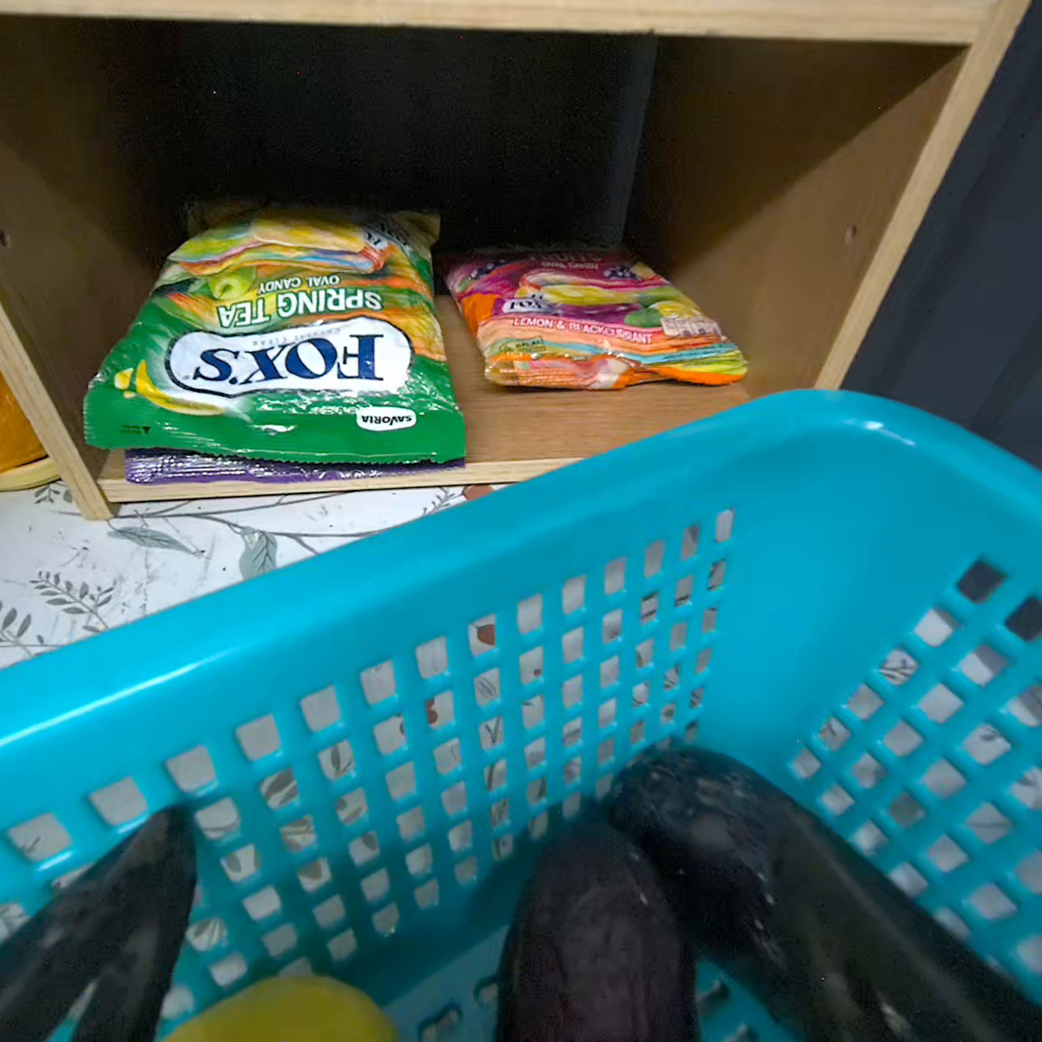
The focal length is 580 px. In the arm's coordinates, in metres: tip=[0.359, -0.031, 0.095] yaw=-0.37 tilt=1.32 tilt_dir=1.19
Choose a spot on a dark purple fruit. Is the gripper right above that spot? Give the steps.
Dark purple fruit: at (593, 939)
Going straight down, the gripper lands at: (463, 977)
Gap right in the image ≈ 0.023 m
Gap up in the image ≈ -0.005 m, ignoring height (the point only appears above the landing spot because of the viewpoint)
Image right, in the arm's axes = (cos(yaw), sin(yaw)) = (cos(-0.37), sin(-0.37)) = (0.932, -0.362)
Image up, in the arm's axes = (-sin(yaw), cos(yaw)) = (0.362, 0.932)
Move = gap right × image right + gap up × image up = 0.023 × (0.932, -0.362) + (-0.005) × (0.362, 0.932) = (0.020, -0.013) m
Target = tip + move = (0.359, -0.031) + (0.020, -0.013) = (0.379, -0.044) m
Distance to move = √(0.020² + (-0.013)²) = 0.024 m
Lined up (within 0.02 m)? 0.024 ≥ 0.02, so no
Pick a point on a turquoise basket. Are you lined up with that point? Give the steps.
Turquoise basket: at (810, 504)
Going straight down, the gripper lands at: (463, 977)
Gap right in the image ≈ 0.077 m
Gap up in the image ≈ 0.066 m
Image right, in the arm's axes = (cos(yaw), sin(yaw)) = (cos(-0.37), sin(-0.37)) = (0.932, -0.362)
Image up, in the arm's axes = (-sin(yaw), cos(yaw)) = (0.362, 0.932)
Move = gap right × image right + gap up × image up = 0.077 × (0.932, -0.362) + 0.066 × (0.362, 0.932) = (0.096, 0.034) m
Target = tip + move = (0.359, -0.031) + (0.096, 0.034) = (0.455, 0.003) m
Distance to move = √(0.096² + 0.034²) = 0.102 m
Lined up (within 0.02 m)? 0.102 ≥ 0.02, so no
